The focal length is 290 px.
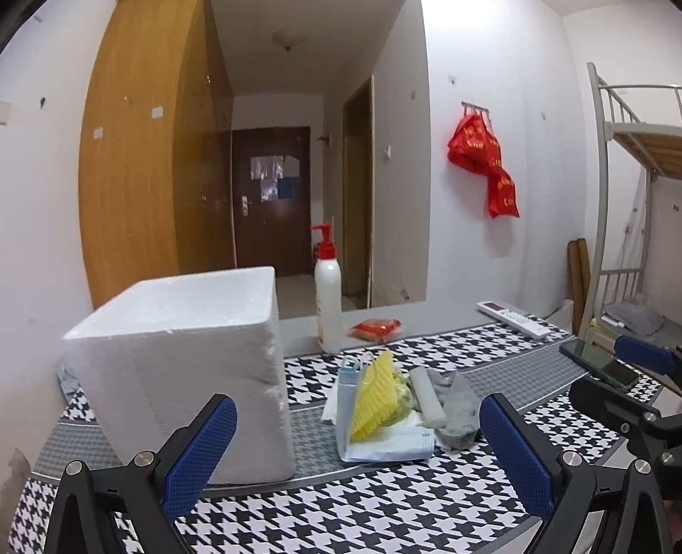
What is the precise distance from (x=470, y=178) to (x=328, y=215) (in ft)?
7.787

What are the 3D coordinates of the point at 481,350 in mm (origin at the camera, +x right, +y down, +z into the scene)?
(235, 119, 441)

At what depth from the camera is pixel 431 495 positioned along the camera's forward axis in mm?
193

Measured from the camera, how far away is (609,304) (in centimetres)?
112.4

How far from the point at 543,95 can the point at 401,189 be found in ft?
4.482

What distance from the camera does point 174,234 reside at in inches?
49.27

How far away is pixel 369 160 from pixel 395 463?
233.1 cm

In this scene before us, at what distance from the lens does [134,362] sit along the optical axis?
16.4cm

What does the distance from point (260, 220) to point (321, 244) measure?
11.570 ft

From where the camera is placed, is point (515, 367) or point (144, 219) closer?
point (515, 367)

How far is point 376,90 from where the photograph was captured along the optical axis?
1912mm

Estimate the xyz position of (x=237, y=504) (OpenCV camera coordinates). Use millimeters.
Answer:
(-95, 193, 188)

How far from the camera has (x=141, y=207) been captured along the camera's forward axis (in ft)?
3.840

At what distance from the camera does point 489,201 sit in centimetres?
148.9

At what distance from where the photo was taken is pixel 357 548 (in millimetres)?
149

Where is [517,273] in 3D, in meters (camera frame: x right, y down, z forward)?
(1.157, -0.048, 1.697)

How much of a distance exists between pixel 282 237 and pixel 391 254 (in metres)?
2.242

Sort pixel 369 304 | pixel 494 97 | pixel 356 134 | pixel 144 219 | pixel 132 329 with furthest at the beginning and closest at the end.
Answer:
pixel 356 134 > pixel 369 304 > pixel 494 97 > pixel 144 219 > pixel 132 329

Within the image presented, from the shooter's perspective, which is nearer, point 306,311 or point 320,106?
point 306,311

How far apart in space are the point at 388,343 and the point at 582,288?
90.06 inches

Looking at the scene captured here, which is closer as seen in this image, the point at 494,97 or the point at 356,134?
the point at 494,97

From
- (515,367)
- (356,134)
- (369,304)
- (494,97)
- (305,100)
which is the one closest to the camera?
(515,367)

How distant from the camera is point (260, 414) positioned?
19.9 cm
